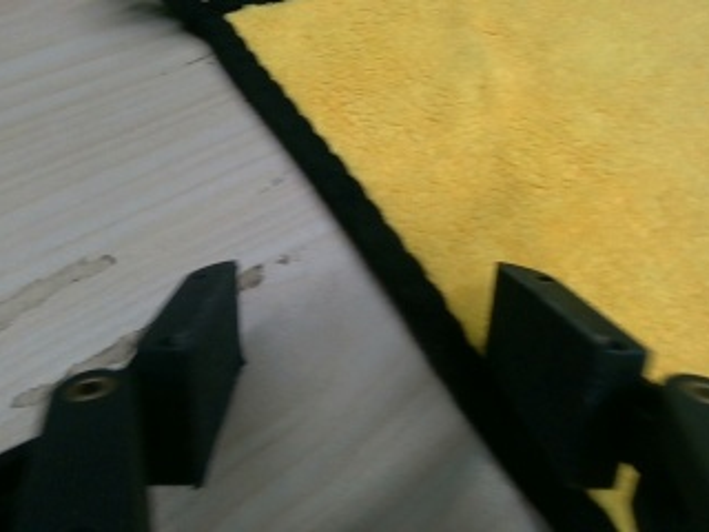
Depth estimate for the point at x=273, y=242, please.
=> Roughly 12.3 centimetres from the viewpoint.
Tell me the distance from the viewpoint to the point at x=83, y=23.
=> Estimated at 16.4 centimetres.
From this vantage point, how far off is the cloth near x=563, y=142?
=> Looks like 14.7 centimetres.
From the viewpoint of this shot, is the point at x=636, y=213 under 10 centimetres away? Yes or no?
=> No.
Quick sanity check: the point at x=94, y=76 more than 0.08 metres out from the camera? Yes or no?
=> Yes.
